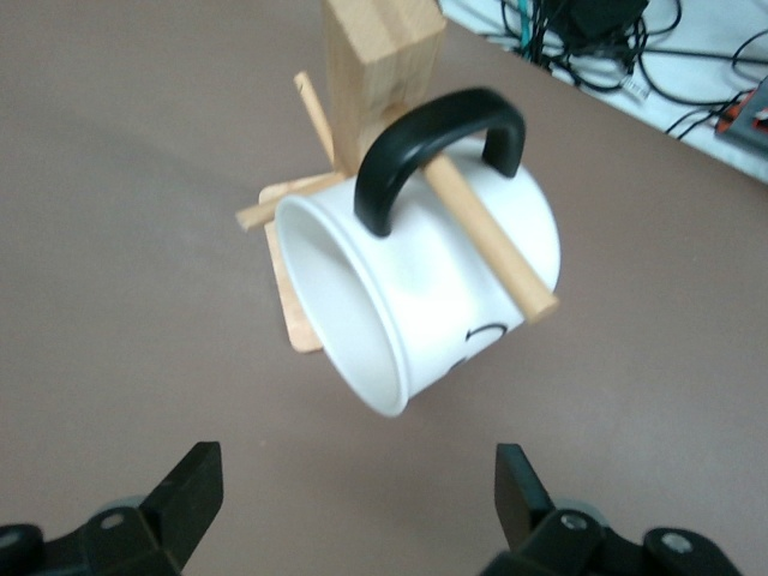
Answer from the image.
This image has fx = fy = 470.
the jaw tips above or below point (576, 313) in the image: Below
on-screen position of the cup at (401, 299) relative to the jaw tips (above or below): Above
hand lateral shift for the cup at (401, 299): Right 15 mm
